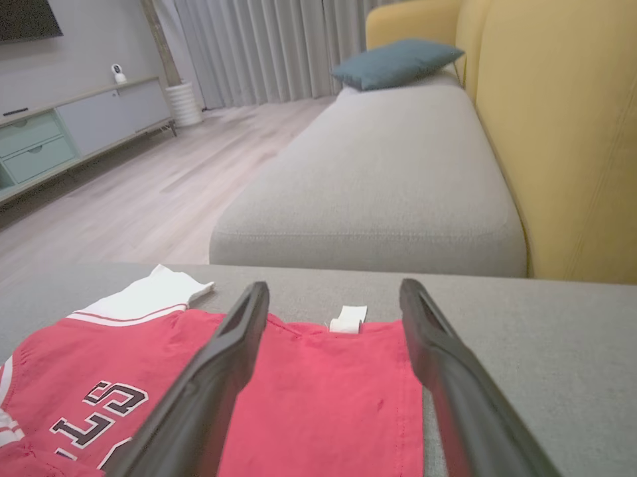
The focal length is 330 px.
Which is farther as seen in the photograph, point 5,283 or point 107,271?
point 5,283

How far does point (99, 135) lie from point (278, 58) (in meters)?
1.985

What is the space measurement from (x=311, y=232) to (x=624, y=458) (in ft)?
1.474

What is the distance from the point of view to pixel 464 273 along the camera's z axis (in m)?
0.481

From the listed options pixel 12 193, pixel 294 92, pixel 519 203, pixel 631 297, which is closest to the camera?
pixel 631 297

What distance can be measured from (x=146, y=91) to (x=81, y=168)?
80.1 cm

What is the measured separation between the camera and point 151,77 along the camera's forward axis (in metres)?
2.766

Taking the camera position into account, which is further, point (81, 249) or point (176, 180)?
point (176, 180)

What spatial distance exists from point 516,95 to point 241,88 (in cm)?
367.1

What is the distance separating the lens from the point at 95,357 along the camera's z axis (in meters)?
0.310

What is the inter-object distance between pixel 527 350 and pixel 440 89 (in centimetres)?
122.8

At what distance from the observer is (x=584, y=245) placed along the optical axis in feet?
1.273

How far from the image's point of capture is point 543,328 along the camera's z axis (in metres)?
0.264

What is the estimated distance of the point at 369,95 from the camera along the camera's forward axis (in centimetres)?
133.2

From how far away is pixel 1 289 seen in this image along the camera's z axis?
1256mm

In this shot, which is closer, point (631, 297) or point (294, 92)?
point (631, 297)

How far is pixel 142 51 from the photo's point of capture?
3.086 meters

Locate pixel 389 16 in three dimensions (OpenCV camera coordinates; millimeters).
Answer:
(498, -1562, 2376)

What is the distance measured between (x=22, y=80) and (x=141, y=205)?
138.2 centimetres

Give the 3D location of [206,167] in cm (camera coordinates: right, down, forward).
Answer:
(-69.9, -44.3, 211.1)

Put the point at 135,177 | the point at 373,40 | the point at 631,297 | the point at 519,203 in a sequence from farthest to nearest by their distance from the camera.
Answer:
the point at 373,40 > the point at 135,177 > the point at 519,203 > the point at 631,297

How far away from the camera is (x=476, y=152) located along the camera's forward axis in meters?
0.692

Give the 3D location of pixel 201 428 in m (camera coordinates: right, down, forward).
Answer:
(-0.023, 0.037, 0.061)
